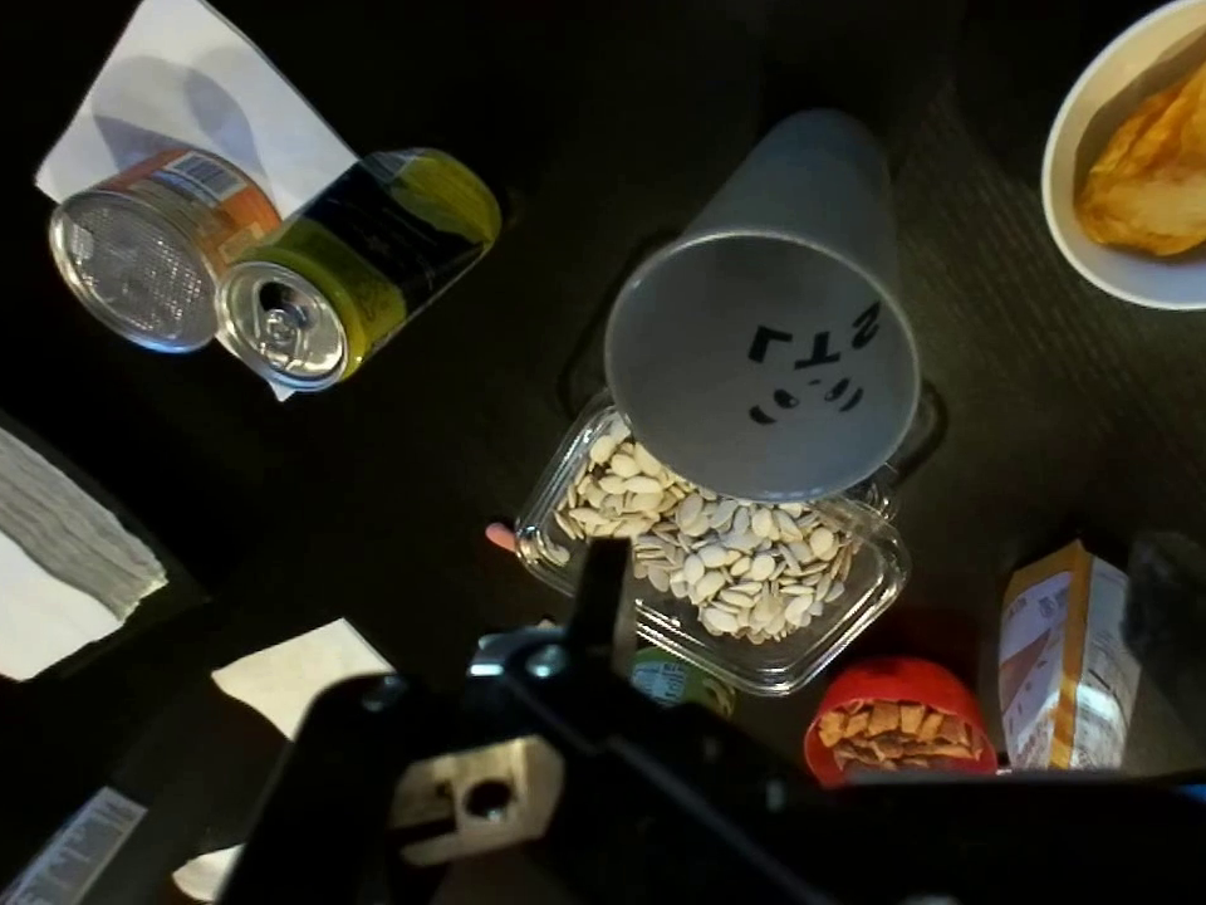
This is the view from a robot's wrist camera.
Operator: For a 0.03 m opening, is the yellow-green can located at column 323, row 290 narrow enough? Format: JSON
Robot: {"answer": false}
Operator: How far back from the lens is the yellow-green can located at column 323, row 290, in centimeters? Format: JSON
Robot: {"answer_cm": 33.9}
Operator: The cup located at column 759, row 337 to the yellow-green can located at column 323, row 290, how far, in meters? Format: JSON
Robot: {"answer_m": 0.166}
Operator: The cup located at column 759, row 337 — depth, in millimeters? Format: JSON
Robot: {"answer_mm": 373}
